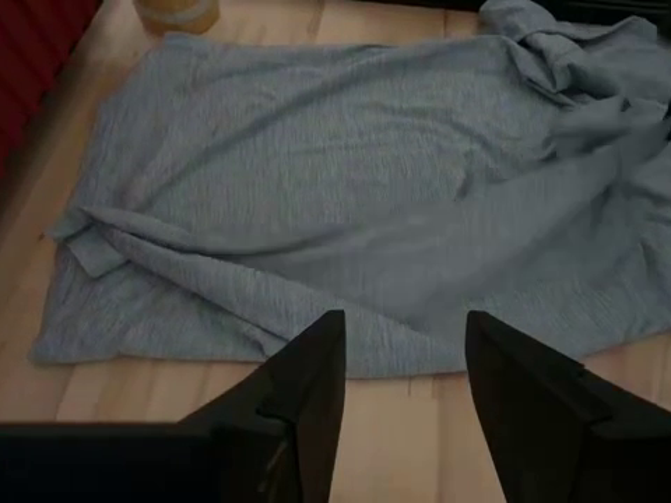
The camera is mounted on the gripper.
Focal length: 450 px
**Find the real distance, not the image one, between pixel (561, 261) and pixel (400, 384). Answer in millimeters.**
167 millimeters.

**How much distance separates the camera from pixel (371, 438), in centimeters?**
29.7 centimeters.

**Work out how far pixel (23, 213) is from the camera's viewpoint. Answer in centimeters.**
38.8 centimeters.

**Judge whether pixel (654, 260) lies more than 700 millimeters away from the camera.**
No.

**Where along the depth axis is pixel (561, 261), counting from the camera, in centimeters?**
35.5 centimeters.

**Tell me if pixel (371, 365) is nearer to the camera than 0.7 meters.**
Yes.

